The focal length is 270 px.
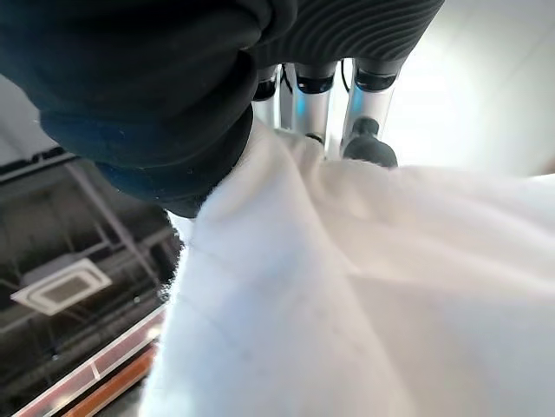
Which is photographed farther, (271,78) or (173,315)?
(271,78)

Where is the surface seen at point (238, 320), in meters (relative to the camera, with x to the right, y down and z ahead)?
(-0.006, 0.023, 0.065)

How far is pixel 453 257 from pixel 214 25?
0.085 m

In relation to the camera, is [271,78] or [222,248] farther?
[271,78]

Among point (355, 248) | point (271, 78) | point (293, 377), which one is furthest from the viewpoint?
point (271, 78)

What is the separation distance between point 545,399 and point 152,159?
0.349ft

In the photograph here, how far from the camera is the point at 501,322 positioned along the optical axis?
0.230 ft

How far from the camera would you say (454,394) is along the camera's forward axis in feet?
0.206

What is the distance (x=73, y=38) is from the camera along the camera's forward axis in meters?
0.042

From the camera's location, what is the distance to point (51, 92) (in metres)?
0.050

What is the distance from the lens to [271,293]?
0.067 metres

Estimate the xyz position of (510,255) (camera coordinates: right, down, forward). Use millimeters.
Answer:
(73, 10, 82)

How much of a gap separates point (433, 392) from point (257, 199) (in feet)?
0.207

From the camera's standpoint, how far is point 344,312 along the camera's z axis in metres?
0.065

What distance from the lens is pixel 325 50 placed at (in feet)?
0.290

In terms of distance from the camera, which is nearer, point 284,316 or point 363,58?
point 284,316

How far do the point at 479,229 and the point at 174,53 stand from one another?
0.098 meters

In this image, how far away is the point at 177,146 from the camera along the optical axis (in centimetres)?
6.1

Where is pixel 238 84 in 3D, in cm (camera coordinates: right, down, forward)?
(-0.6, -3.1, 6.3)

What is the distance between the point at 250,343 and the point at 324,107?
4.33 inches

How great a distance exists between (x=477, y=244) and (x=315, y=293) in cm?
5.7

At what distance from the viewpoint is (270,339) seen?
0.062m

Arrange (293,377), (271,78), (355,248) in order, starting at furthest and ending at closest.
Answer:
(271,78), (355,248), (293,377)
